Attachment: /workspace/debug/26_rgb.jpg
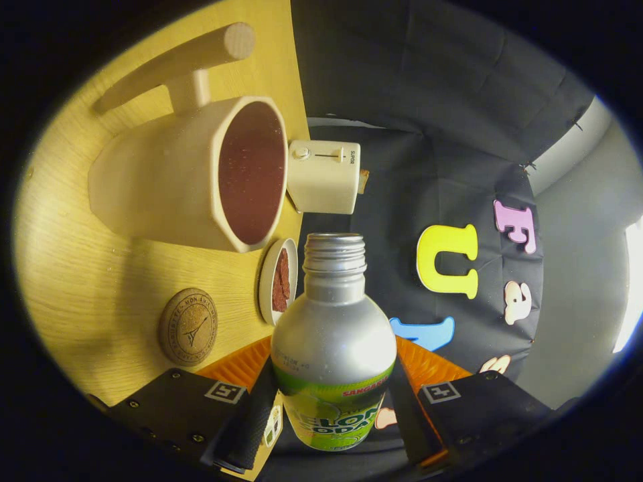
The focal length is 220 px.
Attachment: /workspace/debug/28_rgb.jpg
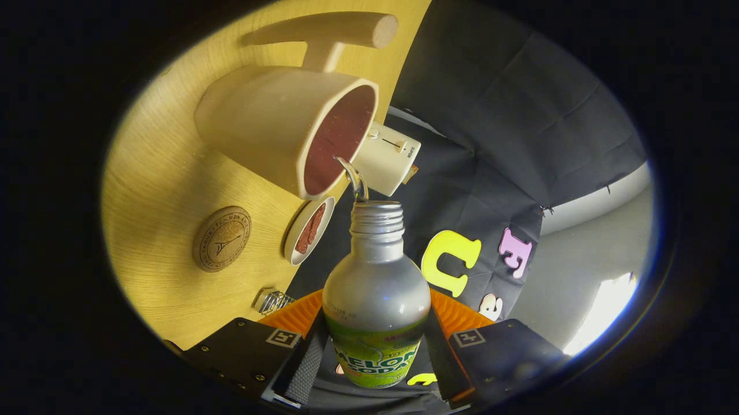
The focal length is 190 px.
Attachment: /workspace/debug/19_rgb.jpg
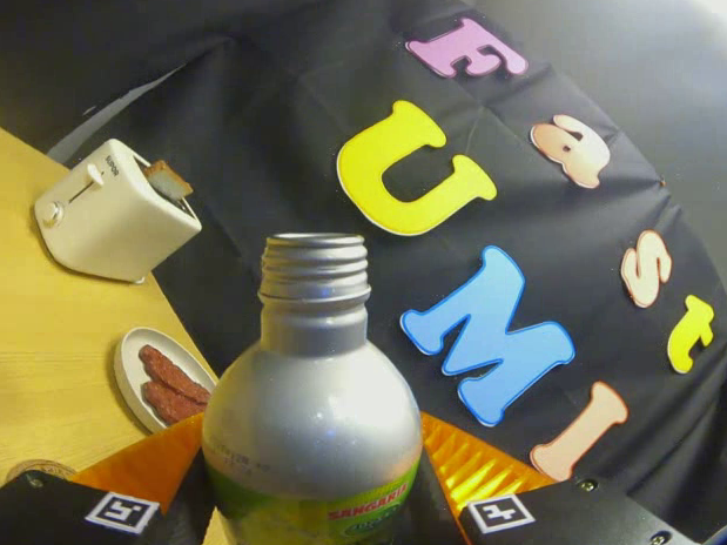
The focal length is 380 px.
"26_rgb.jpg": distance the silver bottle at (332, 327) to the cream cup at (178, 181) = 3 inches
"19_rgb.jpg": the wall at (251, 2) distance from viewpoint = 31 inches
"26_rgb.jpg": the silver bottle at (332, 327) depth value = 3 inches
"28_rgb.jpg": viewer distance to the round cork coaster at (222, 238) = 6 inches
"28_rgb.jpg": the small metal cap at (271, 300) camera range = 13 inches
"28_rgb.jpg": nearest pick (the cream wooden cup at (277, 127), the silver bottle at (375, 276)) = the cream wooden cup
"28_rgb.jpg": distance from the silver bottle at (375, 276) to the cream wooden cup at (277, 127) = 4 inches
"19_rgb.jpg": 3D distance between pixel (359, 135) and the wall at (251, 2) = 23 inches
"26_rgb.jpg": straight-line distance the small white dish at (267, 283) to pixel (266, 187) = 9 inches
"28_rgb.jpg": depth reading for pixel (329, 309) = 4 inches
